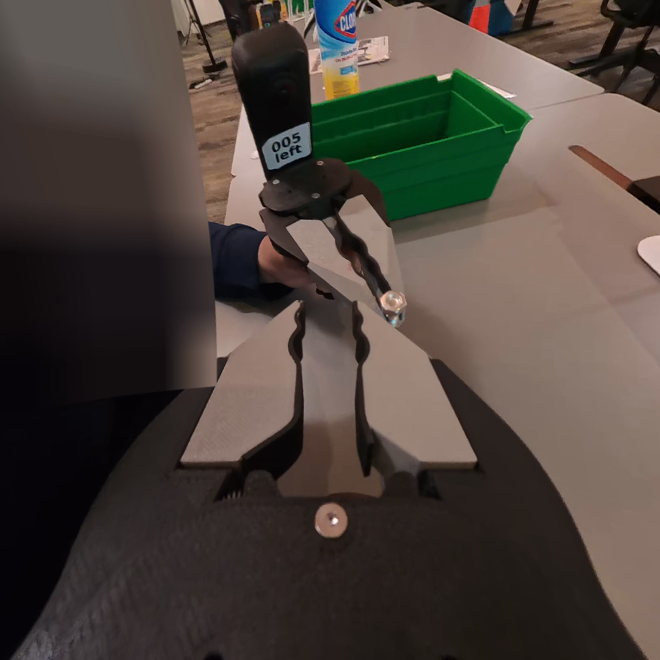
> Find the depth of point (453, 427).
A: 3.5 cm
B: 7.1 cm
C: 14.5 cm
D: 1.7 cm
B
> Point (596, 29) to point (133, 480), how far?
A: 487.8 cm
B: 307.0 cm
A
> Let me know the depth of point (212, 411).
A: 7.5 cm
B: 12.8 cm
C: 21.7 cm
A
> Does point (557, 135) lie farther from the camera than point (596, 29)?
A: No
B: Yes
A
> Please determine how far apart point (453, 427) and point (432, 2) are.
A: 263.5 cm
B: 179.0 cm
A
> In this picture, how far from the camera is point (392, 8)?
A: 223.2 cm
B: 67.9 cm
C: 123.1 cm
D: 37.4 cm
C
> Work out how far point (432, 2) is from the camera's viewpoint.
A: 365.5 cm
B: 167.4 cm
B
